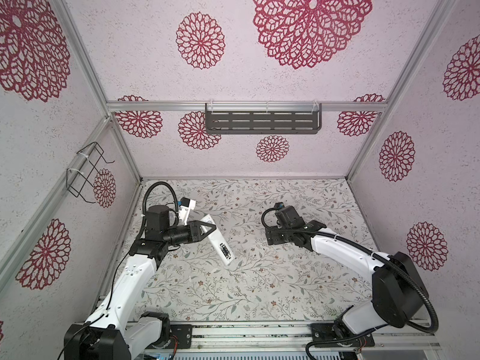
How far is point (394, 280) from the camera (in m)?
0.440
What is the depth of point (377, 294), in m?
0.461
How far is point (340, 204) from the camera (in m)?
1.122
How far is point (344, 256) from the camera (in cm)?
53.2
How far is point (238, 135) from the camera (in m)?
1.081
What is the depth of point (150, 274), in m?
0.549
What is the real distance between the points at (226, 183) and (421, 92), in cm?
88.2
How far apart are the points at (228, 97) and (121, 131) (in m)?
0.523
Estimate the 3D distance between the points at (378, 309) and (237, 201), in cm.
76.0
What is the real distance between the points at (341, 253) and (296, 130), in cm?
59.6
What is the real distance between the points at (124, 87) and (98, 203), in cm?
48.2
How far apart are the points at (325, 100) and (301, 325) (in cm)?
89.3
